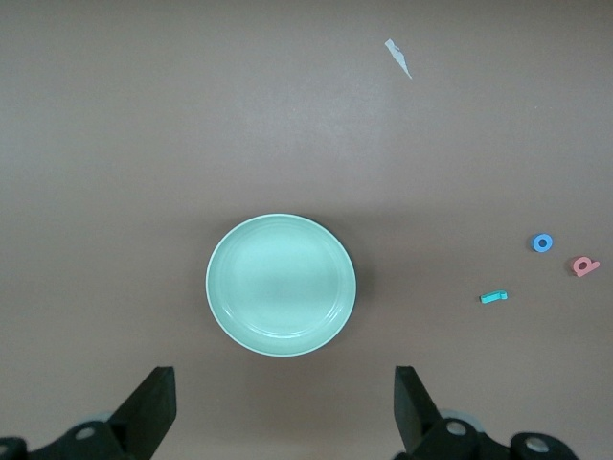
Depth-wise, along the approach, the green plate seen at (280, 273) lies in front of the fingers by 34.5 centimeters.
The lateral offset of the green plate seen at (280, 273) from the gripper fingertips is 3.0 centimeters left.
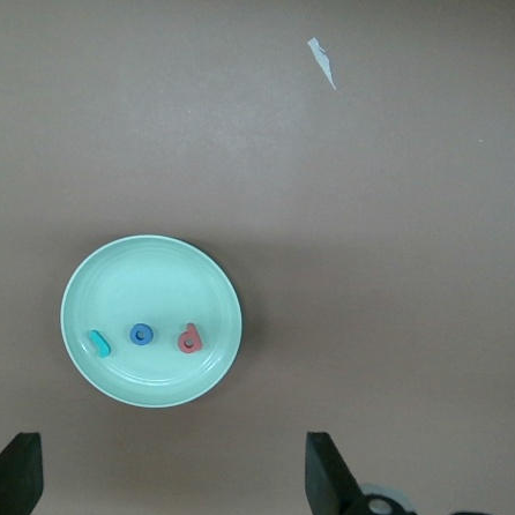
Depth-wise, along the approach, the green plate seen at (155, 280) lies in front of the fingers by 34.0 centimeters.
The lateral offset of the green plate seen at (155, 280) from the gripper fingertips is 4.4 centimeters left.
